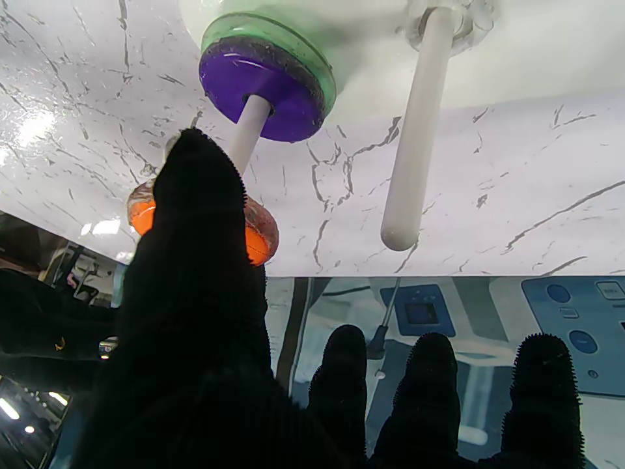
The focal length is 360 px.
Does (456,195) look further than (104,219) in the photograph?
No

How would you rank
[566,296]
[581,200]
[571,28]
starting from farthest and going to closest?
[566,296] > [581,200] > [571,28]

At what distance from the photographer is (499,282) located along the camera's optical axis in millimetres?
500

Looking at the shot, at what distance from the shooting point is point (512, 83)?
0.465 ft

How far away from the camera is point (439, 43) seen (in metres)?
0.113

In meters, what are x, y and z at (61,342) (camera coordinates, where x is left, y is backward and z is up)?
(0.151, -0.219, -0.065)

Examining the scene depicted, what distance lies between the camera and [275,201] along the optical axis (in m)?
0.313

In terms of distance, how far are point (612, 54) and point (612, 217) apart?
0.386 feet

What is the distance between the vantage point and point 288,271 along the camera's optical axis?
0.480 m

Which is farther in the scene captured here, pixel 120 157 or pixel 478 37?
pixel 120 157

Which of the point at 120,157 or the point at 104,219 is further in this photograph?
the point at 104,219

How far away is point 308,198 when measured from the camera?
0.955ft

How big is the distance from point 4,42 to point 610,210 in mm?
375

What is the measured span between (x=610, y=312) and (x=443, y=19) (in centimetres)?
45.0

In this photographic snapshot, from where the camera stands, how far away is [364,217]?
0.289 m

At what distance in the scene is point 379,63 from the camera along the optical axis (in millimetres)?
148

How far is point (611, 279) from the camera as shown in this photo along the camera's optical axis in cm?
41.9

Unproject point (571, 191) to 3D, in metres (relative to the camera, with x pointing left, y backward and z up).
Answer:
(-0.145, -0.191, 0.024)

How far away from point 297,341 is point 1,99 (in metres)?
0.530

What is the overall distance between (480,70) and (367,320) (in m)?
0.508

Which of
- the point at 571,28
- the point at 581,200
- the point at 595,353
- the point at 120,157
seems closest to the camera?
the point at 571,28

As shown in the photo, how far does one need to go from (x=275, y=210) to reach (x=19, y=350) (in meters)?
0.202

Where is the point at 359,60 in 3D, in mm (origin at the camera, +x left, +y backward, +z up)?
(-20, -149, 72)
